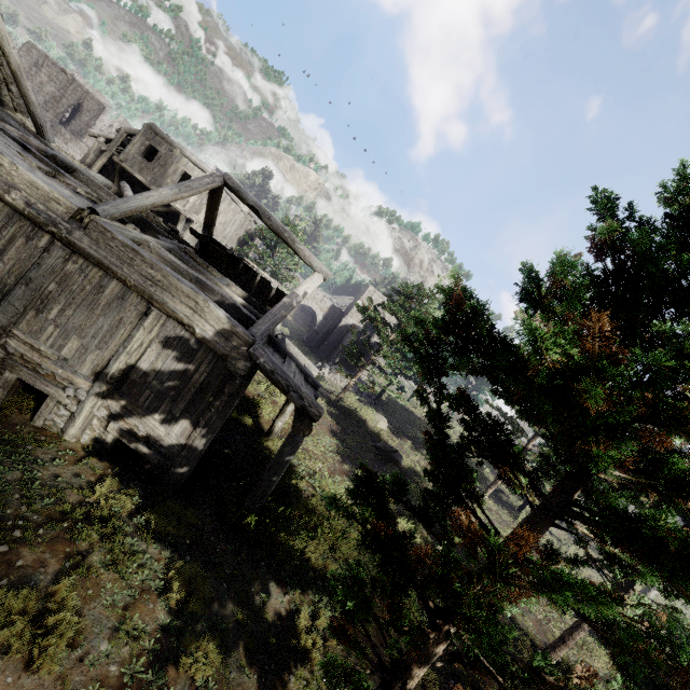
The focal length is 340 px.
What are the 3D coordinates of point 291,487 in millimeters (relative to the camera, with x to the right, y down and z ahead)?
(-1699, 4548, 10984)

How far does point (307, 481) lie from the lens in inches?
488

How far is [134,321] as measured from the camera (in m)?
7.84

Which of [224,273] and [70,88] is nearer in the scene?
[224,273]

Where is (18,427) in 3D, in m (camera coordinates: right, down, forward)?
(-7.02, 1.77, 7.42)

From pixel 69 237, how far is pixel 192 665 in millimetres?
8339

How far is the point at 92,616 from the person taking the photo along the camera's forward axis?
16.6ft

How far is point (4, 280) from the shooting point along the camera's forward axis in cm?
737

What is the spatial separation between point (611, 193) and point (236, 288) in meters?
12.6

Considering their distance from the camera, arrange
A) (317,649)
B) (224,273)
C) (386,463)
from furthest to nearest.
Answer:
(386,463), (224,273), (317,649)

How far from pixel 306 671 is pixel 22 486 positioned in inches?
246

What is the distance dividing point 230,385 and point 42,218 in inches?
207

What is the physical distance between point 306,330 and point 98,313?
144 ft

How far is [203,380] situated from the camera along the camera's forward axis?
809 centimetres

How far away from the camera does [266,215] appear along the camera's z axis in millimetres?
12195

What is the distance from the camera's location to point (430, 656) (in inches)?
183

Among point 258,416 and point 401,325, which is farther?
point 401,325

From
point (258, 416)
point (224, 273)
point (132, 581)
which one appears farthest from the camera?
point (224, 273)

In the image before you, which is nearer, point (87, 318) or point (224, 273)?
point (87, 318)

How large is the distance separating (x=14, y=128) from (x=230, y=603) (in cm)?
1400

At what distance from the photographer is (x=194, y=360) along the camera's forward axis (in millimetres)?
8102

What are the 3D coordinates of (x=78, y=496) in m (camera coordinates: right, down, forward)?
(-5.24, 2.97, 6.77)

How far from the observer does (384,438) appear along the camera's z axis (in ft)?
70.7
